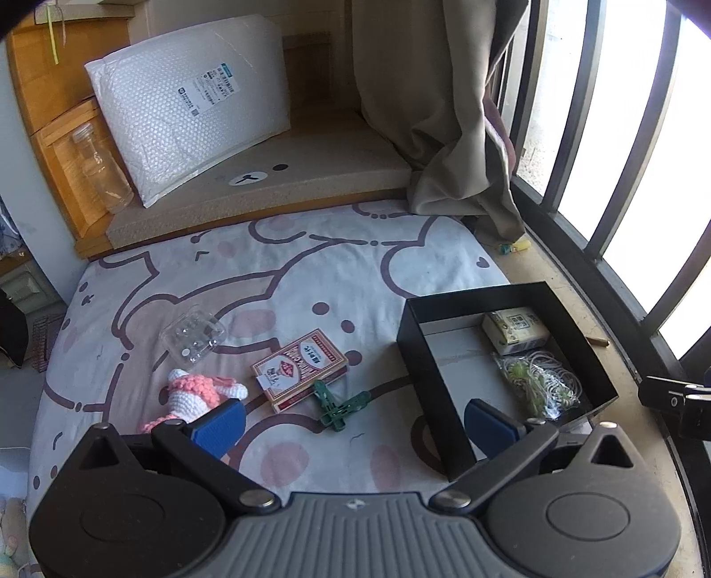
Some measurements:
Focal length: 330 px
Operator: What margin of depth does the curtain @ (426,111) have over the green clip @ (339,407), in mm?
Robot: 215 millimeters
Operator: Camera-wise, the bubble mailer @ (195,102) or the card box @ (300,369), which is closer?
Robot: the card box
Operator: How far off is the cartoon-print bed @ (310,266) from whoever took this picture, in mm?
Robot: 460 millimeters
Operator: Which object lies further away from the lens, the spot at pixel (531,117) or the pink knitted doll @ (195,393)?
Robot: the spot at pixel (531,117)
